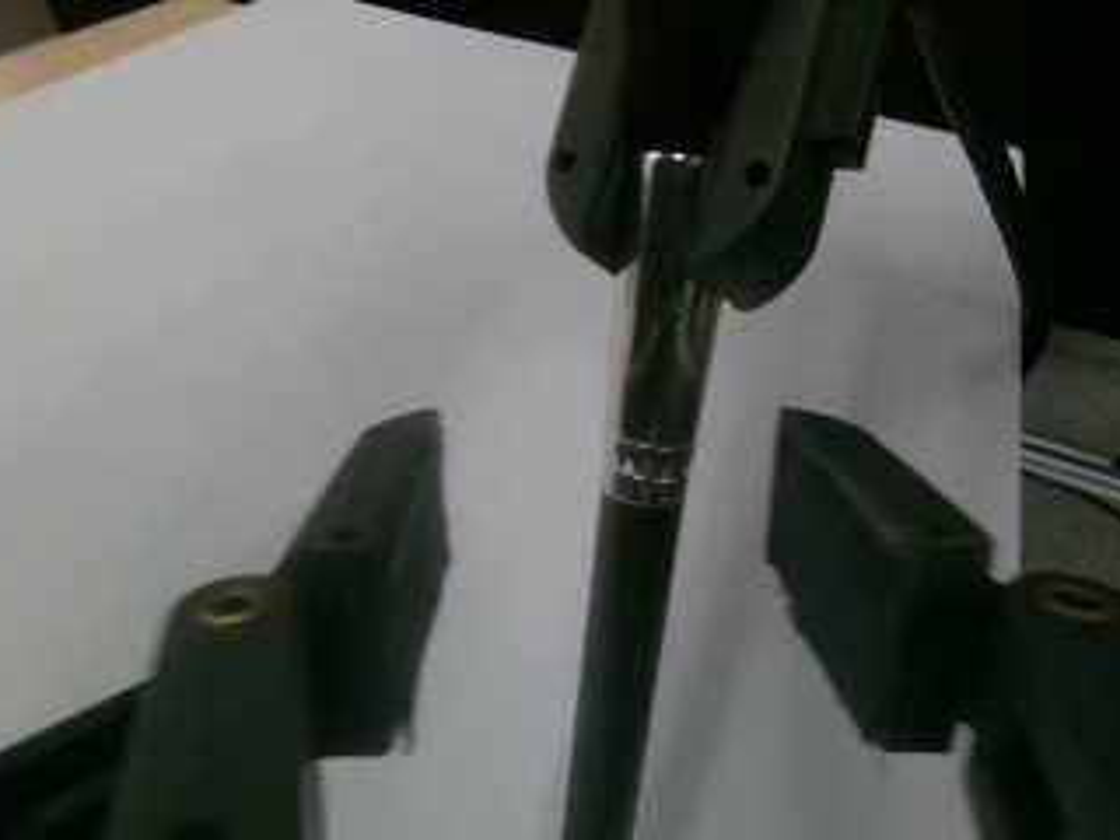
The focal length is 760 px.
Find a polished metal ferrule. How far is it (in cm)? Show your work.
Location: (673, 306)
Edge pixels: (649, 506), (684, 155)
Apparent size = sqrt((684 - 649)^2 + (506 - 155)^2) = 353 px
Real size: about 4.4 cm
Distance = focal length * real size / apparent size = 760 * 4.4 / 353 = 9.5 cm
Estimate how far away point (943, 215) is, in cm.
37.1
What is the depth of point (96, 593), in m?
0.20
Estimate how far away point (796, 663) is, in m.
0.20
